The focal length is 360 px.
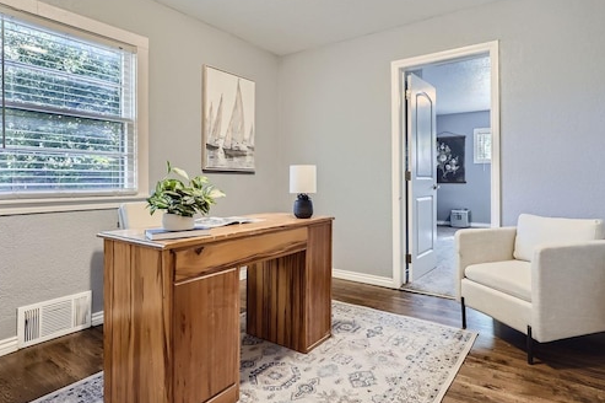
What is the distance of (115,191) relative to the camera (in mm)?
2815

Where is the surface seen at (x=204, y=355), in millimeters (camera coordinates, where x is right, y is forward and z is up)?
(-423, 1638, -662)

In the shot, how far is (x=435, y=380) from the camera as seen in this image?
1.96 m

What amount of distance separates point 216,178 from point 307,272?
1.78m

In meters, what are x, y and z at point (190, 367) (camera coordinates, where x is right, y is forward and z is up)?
(-0.46, 1.58, -0.69)

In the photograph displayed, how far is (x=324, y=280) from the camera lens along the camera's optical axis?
7.92 ft

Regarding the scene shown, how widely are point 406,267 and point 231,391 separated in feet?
7.78

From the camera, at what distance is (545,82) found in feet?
8.91

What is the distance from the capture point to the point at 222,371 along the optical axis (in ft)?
5.67

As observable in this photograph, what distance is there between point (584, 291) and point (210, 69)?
134 inches

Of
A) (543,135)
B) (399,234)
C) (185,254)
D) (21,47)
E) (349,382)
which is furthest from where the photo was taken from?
(399,234)

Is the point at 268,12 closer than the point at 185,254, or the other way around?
the point at 185,254

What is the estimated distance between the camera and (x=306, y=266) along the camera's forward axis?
2.25m

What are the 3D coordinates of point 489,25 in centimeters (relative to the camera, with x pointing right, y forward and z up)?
(159, 293, 150)

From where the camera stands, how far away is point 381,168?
3628 millimetres

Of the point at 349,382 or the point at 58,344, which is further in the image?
the point at 58,344

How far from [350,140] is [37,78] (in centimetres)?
267

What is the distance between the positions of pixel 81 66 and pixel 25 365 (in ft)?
6.38

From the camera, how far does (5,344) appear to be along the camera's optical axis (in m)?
2.33

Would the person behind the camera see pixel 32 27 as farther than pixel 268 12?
No

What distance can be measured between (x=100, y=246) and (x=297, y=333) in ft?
5.25

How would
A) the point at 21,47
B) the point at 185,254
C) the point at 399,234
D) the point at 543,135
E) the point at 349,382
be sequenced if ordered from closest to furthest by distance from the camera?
the point at 185,254 < the point at 349,382 < the point at 21,47 < the point at 543,135 < the point at 399,234

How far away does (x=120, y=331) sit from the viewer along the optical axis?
1683mm
